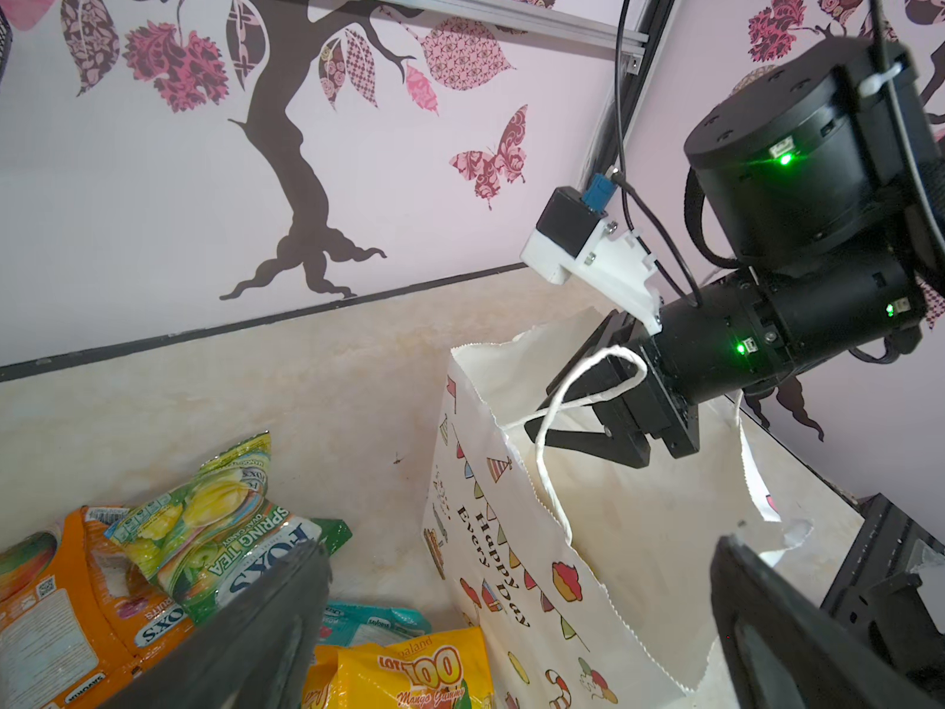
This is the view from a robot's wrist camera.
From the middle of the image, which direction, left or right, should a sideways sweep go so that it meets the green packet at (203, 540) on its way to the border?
Left.
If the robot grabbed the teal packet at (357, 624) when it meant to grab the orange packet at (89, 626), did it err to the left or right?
Right.
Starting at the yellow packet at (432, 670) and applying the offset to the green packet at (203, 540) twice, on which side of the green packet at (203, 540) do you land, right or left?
Left.
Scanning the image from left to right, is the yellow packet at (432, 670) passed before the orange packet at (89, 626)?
No.
